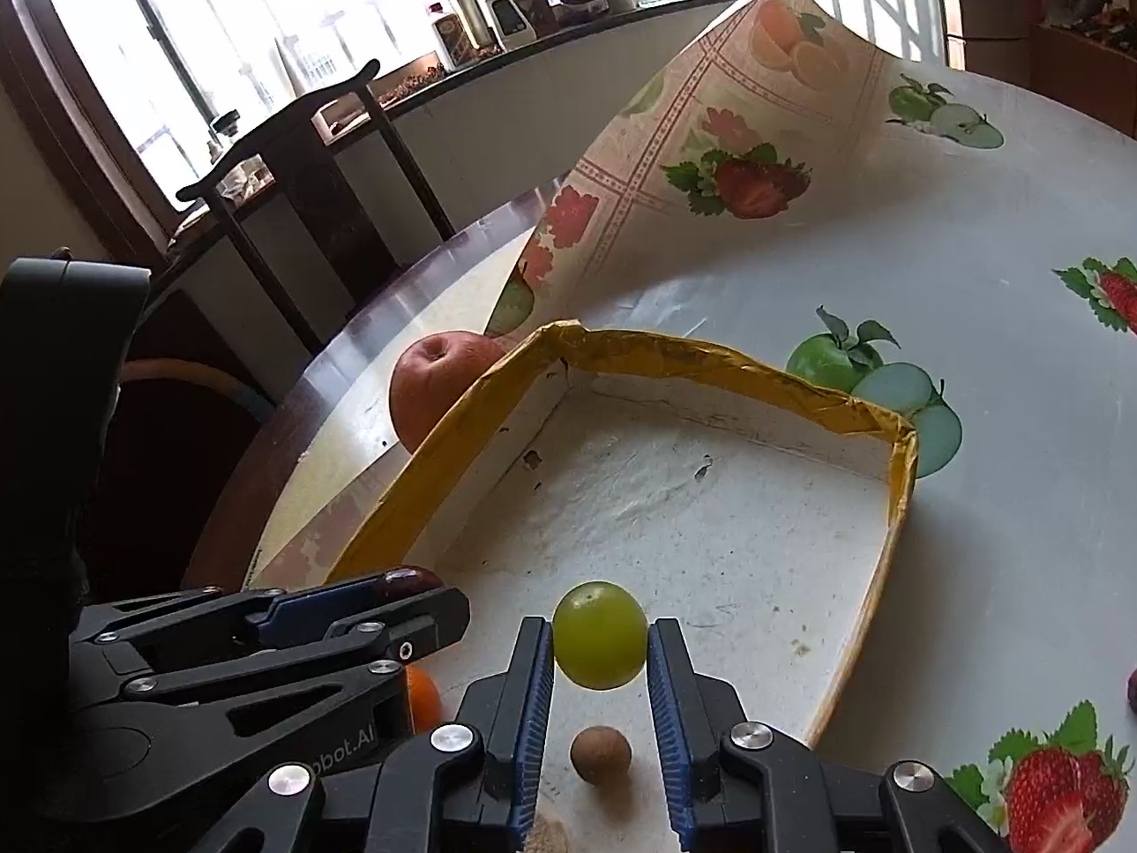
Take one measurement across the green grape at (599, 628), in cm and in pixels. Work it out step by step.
Actual span: about 2.5 cm
Endpoints: (599, 581), (599, 689)
Apparent span = 689 - 581 = 108 px
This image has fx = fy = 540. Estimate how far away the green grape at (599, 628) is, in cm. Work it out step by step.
Depth = focal length * actual span / apparent span = 540 * 2.5 / 108 = 12.5 cm
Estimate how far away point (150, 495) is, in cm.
97.0
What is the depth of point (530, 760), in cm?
7.8
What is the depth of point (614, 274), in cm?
31.6
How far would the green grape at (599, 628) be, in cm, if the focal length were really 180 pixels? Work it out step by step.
Depth = focal length * actual span / apparent span = 180 * 2.5 / 108 = 4.2 cm
